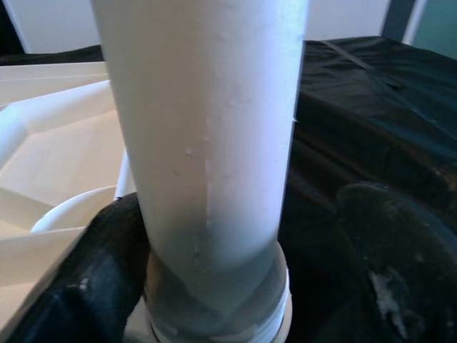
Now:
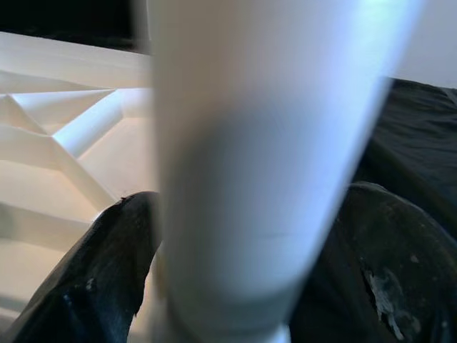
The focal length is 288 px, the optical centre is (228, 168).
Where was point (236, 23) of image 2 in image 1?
out of view
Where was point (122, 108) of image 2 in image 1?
[24, 124]
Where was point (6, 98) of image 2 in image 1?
out of view
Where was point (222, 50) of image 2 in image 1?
out of view
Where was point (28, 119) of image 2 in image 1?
out of view
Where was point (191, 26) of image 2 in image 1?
out of view
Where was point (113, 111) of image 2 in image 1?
[14, 128]
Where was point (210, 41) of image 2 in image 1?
out of view
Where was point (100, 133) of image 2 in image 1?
[7, 153]
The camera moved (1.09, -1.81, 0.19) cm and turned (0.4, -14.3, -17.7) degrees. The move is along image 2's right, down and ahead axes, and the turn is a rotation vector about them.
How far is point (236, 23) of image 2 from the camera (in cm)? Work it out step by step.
Match in image 1: out of view, so can't triangulate
Estimated depth ≈ 4.3 cm
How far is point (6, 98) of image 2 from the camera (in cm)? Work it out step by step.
Match in image 1: out of view, so can't triangulate
Estimated depth ≈ 22.6 cm
